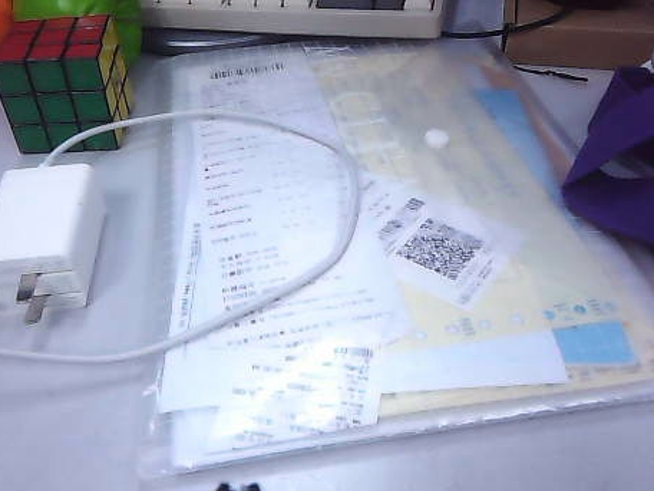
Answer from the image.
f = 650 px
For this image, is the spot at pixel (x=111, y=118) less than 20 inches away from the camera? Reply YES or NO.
YES
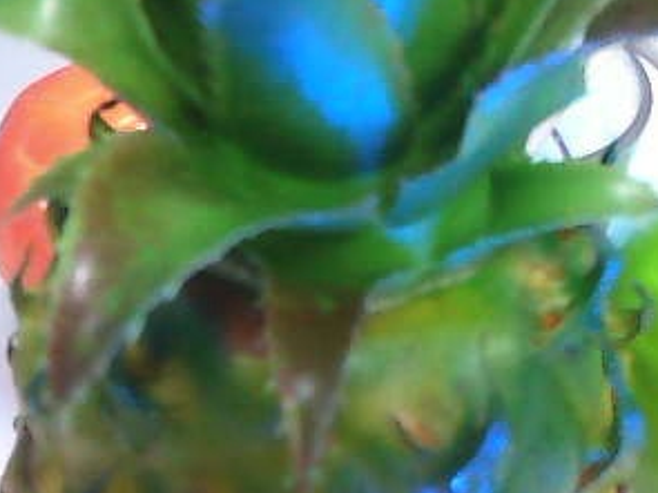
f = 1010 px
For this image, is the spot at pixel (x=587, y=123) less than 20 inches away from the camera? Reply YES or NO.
YES
